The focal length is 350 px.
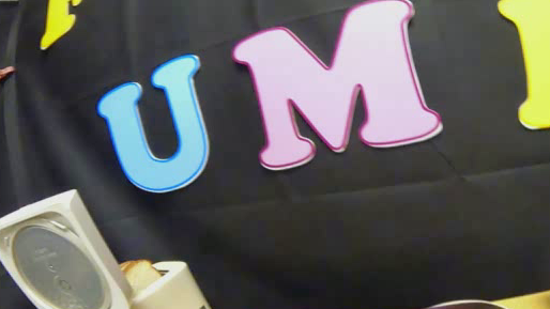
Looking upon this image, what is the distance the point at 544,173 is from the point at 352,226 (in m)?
0.392

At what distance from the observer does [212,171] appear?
740 millimetres

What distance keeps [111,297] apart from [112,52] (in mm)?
667

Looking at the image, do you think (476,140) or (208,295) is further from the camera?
(208,295)

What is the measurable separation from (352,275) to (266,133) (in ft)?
1.217

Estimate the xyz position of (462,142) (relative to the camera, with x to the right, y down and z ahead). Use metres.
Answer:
(0.328, -0.029, 0.542)

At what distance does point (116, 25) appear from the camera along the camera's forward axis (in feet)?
2.616

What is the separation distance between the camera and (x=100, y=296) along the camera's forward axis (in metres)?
0.448

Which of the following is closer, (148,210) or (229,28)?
(229,28)

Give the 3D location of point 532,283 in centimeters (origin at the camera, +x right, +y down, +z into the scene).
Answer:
(51.0, 30.2, 50.9)

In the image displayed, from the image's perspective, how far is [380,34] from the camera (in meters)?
0.574

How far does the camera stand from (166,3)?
29.09 inches

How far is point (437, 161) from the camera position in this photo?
1.853 feet

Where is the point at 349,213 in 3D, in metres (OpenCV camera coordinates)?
(0.141, 0.128, 0.640)

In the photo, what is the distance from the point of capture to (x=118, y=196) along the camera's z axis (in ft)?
2.721

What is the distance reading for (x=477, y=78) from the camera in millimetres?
518

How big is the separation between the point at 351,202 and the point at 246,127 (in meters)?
0.268

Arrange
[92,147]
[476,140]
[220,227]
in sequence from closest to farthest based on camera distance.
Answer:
[476,140], [220,227], [92,147]

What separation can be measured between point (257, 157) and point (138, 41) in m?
0.467

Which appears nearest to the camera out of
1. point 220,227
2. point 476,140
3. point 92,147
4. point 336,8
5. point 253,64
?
point 476,140

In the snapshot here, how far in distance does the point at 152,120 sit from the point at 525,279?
91.5 cm

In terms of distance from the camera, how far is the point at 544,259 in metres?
0.497

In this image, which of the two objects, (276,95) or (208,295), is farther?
(208,295)
